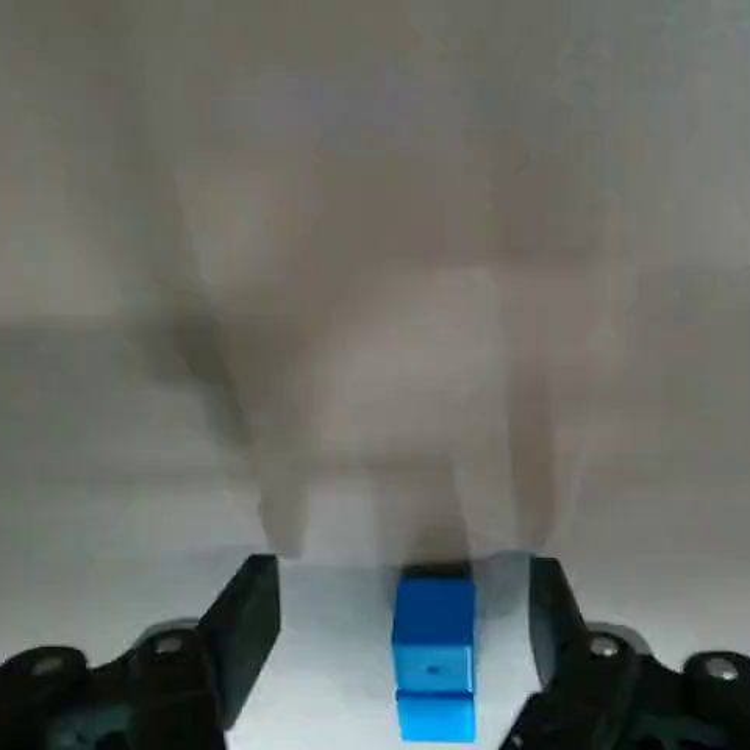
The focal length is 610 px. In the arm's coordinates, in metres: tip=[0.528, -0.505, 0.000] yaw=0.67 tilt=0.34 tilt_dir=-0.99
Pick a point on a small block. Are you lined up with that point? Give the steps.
Small block: at (427, 717)
Going straight down, the gripper lands at: (406, 580)
Gap right in the picture ≈ 0.007 m
Gap up in the picture ≈ -0.022 m
Picture right, in the arm's axes = (cos(yaw), sin(yaw)) = (cos(0.67), sin(0.67)) = (0.784, 0.621)
Picture up, in the arm's axes = (-sin(yaw), cos(yaw)) = (-0.621, 0.784)
Move = gap right × picture right + gap up × picture up = 0.007 × (0.784, 0.621) + (-0.022) × (-0.621, 0.784) = (0.019, -0.013) m
Target = tip + move = (0.528, -0.505) + (0.019, -0.013) = (0.547, -0.518) m
Length of the move = √(0.019² + (-0.013)²) = 0.023 m
Lined up (within 0.02 m)? 0.023 ≥ 0.02, so no
